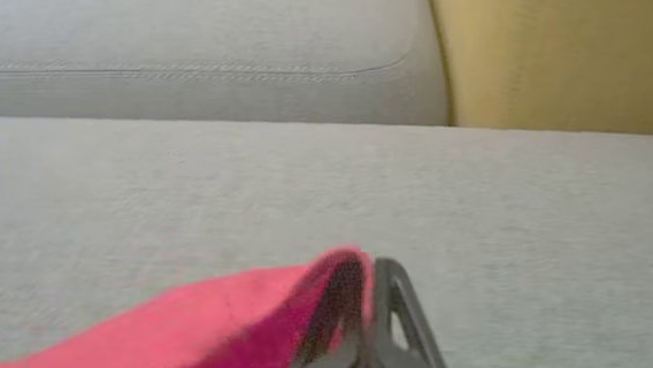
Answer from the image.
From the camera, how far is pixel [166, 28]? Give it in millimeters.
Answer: Its depth is about 506 millimeters.
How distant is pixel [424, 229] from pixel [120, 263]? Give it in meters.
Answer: Estimated: 0.132 meters.
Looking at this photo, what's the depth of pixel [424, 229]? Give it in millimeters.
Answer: 254 millimeters from the camera.
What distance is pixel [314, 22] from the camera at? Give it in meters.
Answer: Maybe 0.513 meters.
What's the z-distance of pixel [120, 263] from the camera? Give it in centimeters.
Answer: Roughly 23.8 centimeters.
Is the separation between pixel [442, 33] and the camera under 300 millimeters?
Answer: no
